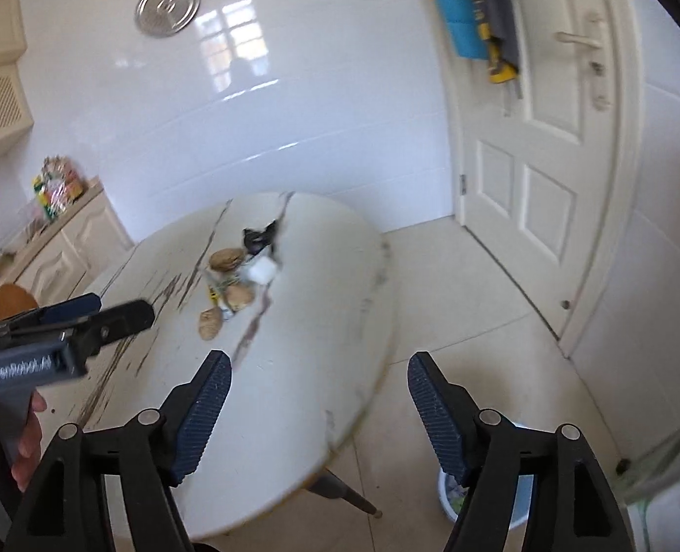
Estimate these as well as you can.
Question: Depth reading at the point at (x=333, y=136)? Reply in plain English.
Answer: The camera is separated from the point at (x=333, y=136) by 47 inches.

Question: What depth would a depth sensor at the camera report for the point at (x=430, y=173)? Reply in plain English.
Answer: The distance from the camera to the point at (x=430, y=173) comes out to 54 inches.

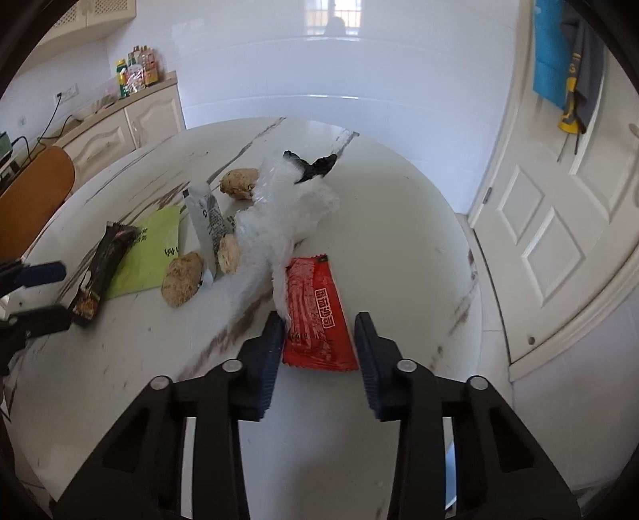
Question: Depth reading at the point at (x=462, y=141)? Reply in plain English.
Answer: The camera is separated from the point at (x=462, y=141) by 38 inches.

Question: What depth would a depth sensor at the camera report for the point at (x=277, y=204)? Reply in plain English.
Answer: The distance from the camera to the point at (x=277, y=204) comes out to 5 inches.

